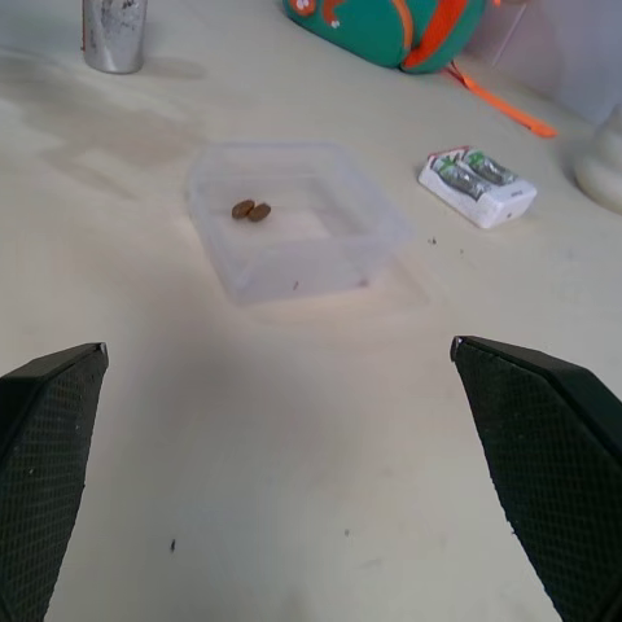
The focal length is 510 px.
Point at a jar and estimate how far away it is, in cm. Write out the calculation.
Position in the image: (115, 34)
Opposite edges: (82, 37), (144, 37)
Span in pixels = 144 - 82 = 62 px
True span ≈ 5.1 cm
Distance from the camera = focal length · true span / span in pixels = 510 · 5.1 / 62 = 42.0 cm
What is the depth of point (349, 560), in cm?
18.8
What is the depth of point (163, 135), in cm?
38.2
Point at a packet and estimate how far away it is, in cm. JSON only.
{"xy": [477, 185], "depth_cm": 38.1}
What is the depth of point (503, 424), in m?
0.085
